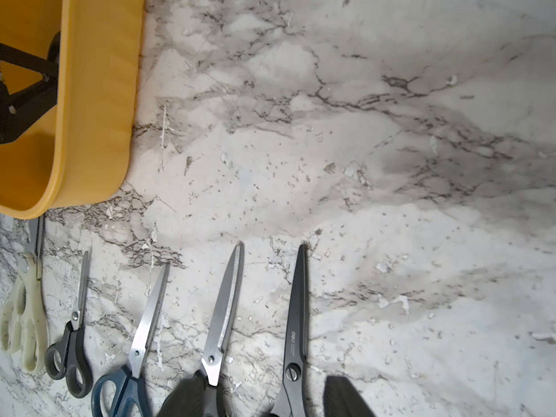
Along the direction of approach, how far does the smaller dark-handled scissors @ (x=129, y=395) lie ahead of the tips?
4.1 inches

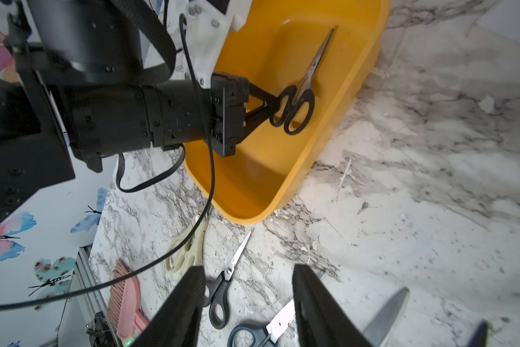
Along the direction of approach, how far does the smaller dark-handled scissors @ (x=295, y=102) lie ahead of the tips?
7.3 inches

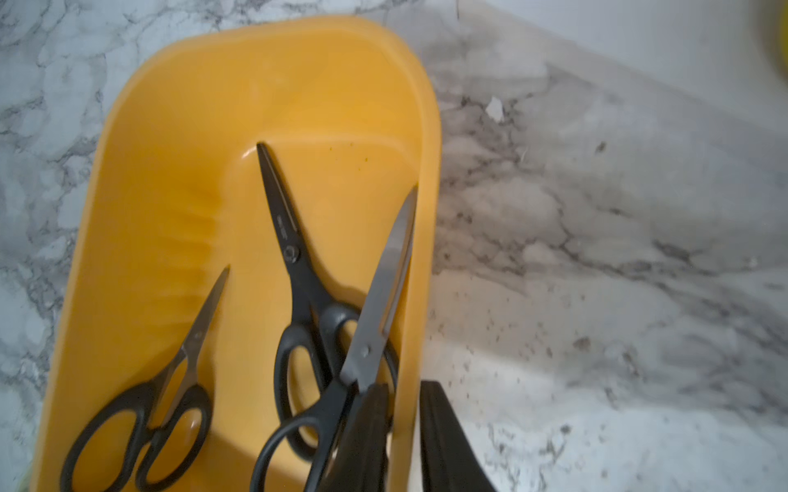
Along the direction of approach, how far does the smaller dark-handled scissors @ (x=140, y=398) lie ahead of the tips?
1.0 inches

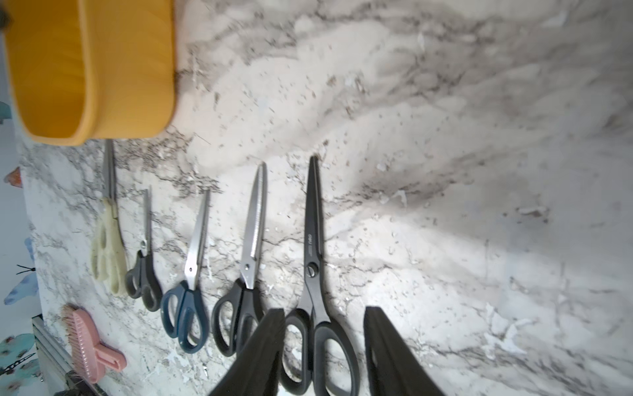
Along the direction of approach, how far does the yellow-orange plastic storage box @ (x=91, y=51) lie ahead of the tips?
4.2 inches

